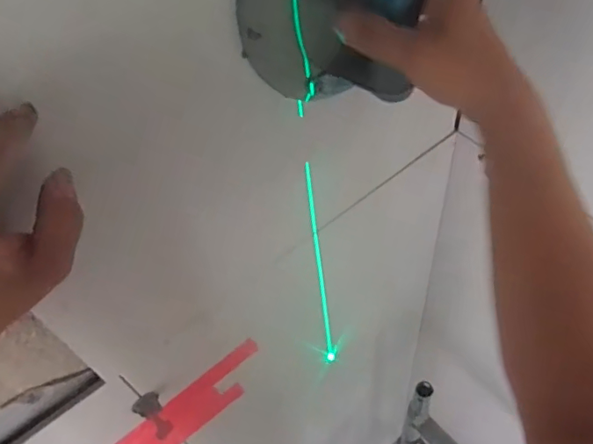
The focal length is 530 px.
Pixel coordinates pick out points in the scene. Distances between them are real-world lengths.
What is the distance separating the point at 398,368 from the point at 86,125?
1153 mm

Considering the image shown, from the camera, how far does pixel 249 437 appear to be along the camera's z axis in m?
0.969

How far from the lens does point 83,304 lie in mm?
461

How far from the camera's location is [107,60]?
35.8 cm

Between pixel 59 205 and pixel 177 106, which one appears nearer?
pixel 59 205

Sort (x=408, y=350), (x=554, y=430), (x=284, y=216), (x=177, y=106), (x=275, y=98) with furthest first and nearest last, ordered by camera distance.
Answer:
(x=408, y=350) → (x=284, y=216) → (x=275, y=98) → (x=177, y=106) → (x=554, y=430)

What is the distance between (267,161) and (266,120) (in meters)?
0.046

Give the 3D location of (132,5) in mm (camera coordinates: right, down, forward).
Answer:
(-104, -138, 357)

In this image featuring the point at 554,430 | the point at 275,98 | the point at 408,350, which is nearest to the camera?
the point at 554,430

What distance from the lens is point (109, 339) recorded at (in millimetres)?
517

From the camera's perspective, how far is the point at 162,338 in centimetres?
56.7

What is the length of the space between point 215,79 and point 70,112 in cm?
10.7

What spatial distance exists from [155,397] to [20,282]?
0.335 m

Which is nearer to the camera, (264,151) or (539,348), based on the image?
(539,348)

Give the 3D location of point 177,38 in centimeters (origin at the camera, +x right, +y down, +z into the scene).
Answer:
(-8.1, -12.8, 38.5)

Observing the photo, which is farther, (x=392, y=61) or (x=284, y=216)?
(x=284, y=216)

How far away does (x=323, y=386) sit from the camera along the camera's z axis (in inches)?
41.26

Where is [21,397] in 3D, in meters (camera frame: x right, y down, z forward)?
(-0.252, 0.164, 0.514)

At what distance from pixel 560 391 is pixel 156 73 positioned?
0.352m

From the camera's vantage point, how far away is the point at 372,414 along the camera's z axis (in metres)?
1.425

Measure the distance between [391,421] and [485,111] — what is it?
138.2 cm

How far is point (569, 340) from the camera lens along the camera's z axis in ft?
1.051

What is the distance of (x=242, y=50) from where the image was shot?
412 mm
